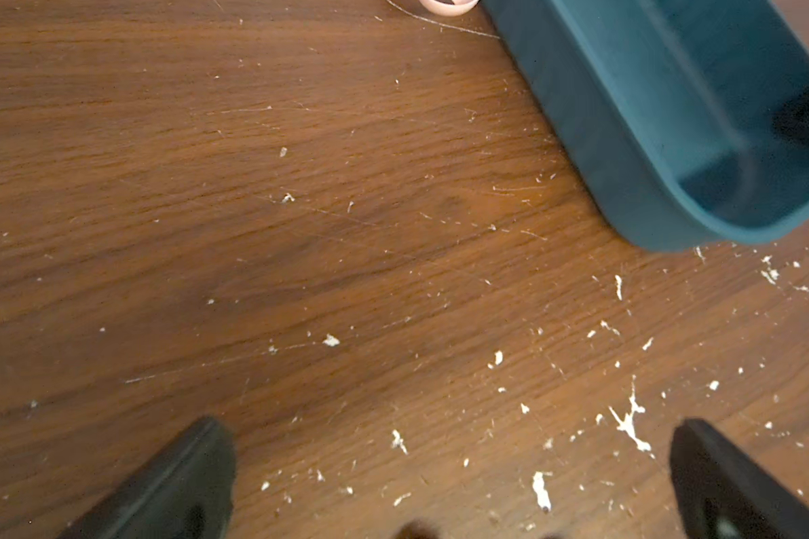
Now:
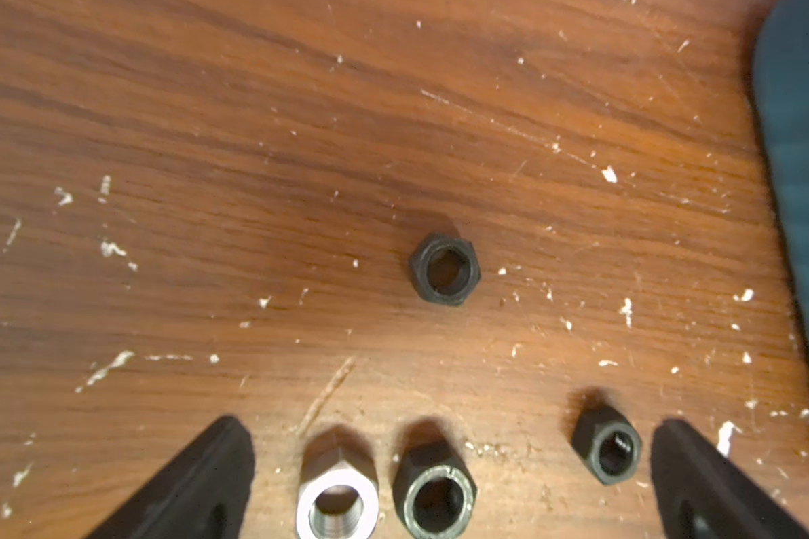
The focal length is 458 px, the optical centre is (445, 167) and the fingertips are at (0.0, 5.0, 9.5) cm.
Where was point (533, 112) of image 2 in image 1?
[238, 335]
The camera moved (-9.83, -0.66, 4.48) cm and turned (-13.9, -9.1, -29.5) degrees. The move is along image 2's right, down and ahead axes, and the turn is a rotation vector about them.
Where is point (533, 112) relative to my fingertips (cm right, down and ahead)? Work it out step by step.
Same point in image 1: (238, 335)
Lens distortion: small
With the camera's turn undone = (238, 335) rotated by (13.9, 9.1, 29.5) degrees = (299, 122)
Disparity in x = 299 - 533 = -234 px
Pixels from centre = 299 - 445 = -146 px
Depth = (focal length * move right - pixels from centre * move ahead) / disparity = (458 * (-9.83) - (-146) * 4.48) / (-234) = (-4502.14 - (-654.08)) / (-234) = -3848.06 / (-234) = 16.4 cm
Right of the camera = (x - centre x) * depth / focal length = (533 - 445) * 16.4 / 458 = 3.2 cm
Down from the camera = (y - centre y) * depth / focal length = (112 - 167) * 16.4 / 458 = -2.0 cm
From the fingertips = (right, down, depth) - fingertips = (3.2, -2.0, 16.4) - (0.0, 5.0, 9.5) = (3.2, -7.0, 6.9) cm
Between the fingers? no
